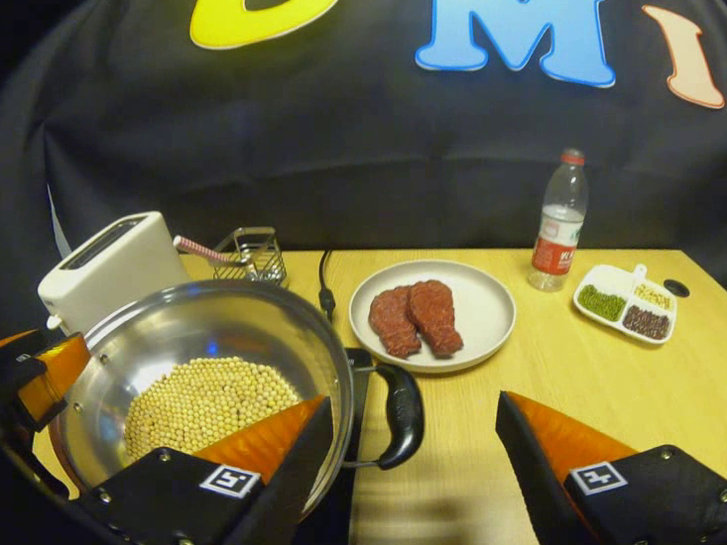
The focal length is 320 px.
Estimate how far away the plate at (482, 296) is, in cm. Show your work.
True size ≈ 20.1 cm
Edges: (349, 316), (515, 316)
Size in the image = 515 - 349 = 166 px
Depth = focal length × true size / size in the image = 320 × 20.1 / 166 = 38.7 cm
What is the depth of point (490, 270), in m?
0.490
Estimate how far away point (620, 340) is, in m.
0.337
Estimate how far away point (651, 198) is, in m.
0.469
